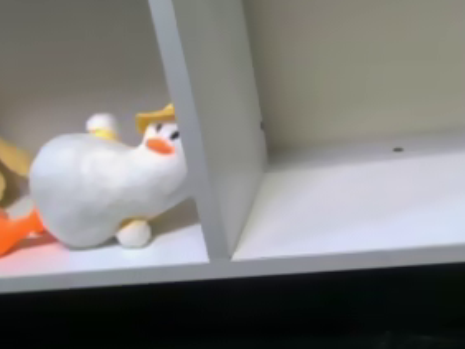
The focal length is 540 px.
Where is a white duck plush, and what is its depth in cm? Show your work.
Location: (106, 183)
Edges: (69, 136), (84, 247)
Span in the image = √((84 − 69)² + (247 − 136)²) = 112 px
True span ≈ 7.3 cm
Distance from the camera = focal length × true span ÷ span in the image = 540 × 7.3 ÷ 112 = 35.2 cm
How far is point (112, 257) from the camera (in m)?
0.348
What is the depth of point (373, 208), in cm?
36.0
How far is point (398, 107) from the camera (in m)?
0.476
